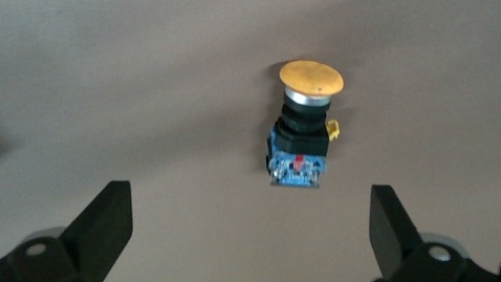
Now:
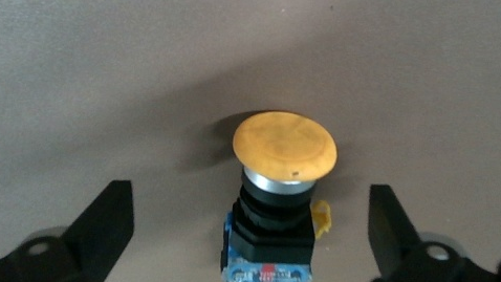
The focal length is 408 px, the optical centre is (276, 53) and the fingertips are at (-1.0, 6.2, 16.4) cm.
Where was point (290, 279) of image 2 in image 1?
[313, 167]
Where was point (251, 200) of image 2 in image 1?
[289, 111]
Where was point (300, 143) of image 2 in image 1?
[321, 75]
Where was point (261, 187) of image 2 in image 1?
[297, 101]
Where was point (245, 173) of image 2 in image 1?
[286, 93]
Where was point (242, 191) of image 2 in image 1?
[284, 106]
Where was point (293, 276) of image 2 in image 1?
[315, 165]
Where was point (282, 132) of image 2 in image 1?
[310, 70]
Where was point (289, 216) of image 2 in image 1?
[314, 122]
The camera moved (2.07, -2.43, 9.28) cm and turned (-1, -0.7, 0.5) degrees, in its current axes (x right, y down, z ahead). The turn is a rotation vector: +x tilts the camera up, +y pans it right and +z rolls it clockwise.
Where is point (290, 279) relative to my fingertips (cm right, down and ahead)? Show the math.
Same point in image 1: (313, 167)
Lens distortion: small
With the camera's turn undone = (313, 167) rotated by (1, 0.7, -0.5) degrees = (319, 159)
Shift in y = 159 - 279 = -120 px
Pixels from centre = 159 - 53 = 106 px
Depth = (focal length * move down - pixels from centre * move ahead) / shift = (408 * (-2.43) - 106 * 9.28) / (-120) = (-991.44 - 983.68) / (-120) = -1975.12 / (-120) = 16.5 cm
Right of the camera = (x - centre x) * depth / focal length = (290 - 276) * 16.5 / 408 = 0.6 cm
Down from the camera = (y - centre y) * depth / focal length = (279 - 53) * 16.5 / 408 = 9.1 cm
Offset = (right, down, depth) - fingertips = (0.6, 9.1, 16.5) - (-1.0, 6.2, 16.4) = (1.6, 2.9, 0.1) cm
Would closing now pinch that exact spot? no
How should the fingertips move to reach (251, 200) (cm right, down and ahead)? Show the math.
Same point in image 1: (289, 111)
Lens distortion: small
With the camera's turn undone = (289, 111) rotated by (1, 0.7, -0.5) degrees = (294, 104)
Shift in y = 104 - 200 = -96 px
Pixels from centre = 104 - 53 = 51 px
Depth = (focal length * move down - pixels from centre * move ahead) / shift = (408 * (-2.43) - 51 * 9.28) / (-96) = (-991.44 - 473.28) / (-96) = -1464.72 / (-96) = 15.3 cm
Right of the camera = (x - centre x) * depth / focal length = (251 - 276) * 15.3 / 408 = -0.9 cm
Down from the camera = (y - centre y) * depth / focal length = (200 - 53) * 15.3 / 408 = 5.5 cm
Offset = (right, down, depth) - fingertips = (-0.9, 5.5, 15.3) - (-1.0, 6.2, 16.4) = (0.1, -0.7, -1.1) cm
Would closing now pinch that exact spot? yes
